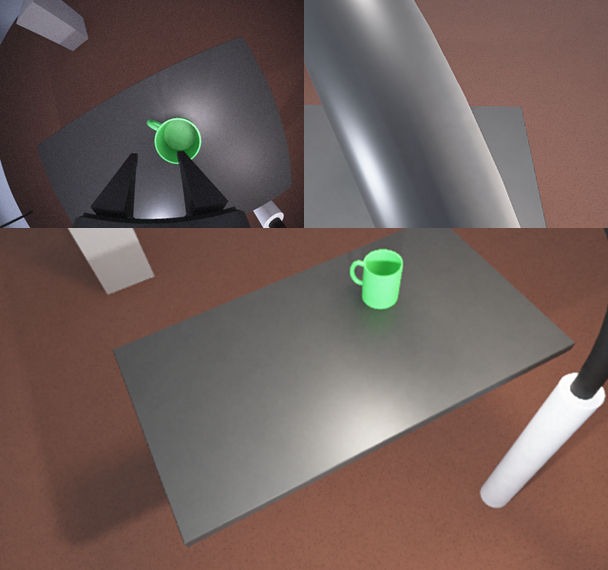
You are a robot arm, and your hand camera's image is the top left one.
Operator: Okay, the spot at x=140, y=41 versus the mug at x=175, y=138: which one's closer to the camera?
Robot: Going with the mug at x=175, y=138.
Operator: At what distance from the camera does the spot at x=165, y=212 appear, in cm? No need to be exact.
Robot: 37 cm, roughly.
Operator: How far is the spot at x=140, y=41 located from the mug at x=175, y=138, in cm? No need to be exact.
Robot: Around 98 cm.
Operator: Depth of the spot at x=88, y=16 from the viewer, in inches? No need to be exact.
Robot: Its depth is about 48 in.
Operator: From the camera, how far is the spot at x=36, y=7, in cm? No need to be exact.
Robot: About 55 cm from the camera.
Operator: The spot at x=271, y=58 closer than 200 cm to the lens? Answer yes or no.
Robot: Yes.
